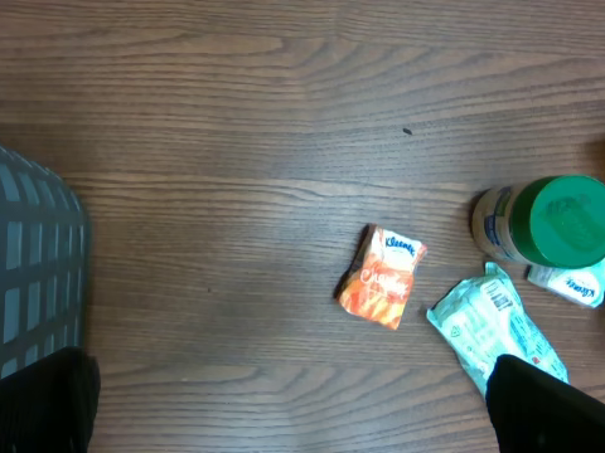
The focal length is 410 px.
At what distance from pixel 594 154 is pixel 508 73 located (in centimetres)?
10.7

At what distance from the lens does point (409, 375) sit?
0.36 m

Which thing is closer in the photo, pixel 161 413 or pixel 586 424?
pixel 586 424

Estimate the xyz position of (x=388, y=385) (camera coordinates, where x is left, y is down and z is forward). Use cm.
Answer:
(-7.6, 14.1, 36.2)

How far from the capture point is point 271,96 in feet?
1.16

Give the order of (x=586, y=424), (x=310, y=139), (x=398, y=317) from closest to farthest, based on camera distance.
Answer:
(x=586, y=424) < (x=398, y=317) < (x=310, y=139)

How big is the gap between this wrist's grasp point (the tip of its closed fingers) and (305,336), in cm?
26.9

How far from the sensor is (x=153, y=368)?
1.139 ft

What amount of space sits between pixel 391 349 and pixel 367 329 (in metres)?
0.03

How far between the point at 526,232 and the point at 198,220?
25.2 cm

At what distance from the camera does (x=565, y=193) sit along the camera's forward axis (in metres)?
0.28

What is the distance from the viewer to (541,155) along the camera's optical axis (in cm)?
37.1

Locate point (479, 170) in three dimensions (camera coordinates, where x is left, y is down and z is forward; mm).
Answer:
(-157, -50, 367)

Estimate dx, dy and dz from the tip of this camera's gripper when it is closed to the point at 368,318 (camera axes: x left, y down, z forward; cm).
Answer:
(-5.7, 4.1, 23.9)

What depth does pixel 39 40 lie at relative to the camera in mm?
339

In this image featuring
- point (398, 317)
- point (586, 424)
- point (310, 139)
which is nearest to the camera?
point (586, 424)

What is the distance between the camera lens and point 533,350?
34.0cm

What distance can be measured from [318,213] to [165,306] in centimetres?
15.4

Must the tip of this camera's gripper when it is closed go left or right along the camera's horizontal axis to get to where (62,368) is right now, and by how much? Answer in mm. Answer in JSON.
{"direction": "left", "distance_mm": 46}

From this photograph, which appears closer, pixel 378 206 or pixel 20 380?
pixel 20 380

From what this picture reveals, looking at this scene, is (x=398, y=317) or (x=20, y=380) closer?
(x=20, y=380)

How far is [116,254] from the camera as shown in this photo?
34.4cm

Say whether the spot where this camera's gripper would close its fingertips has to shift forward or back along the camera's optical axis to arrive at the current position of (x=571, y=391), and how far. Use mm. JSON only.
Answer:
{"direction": "back", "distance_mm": 21}

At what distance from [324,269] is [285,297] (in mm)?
41

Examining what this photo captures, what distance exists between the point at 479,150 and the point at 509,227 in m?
0.10

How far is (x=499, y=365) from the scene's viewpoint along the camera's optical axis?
0.304 ft

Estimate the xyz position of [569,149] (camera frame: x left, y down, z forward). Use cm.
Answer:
(-24.0, -7.0, 37.3)
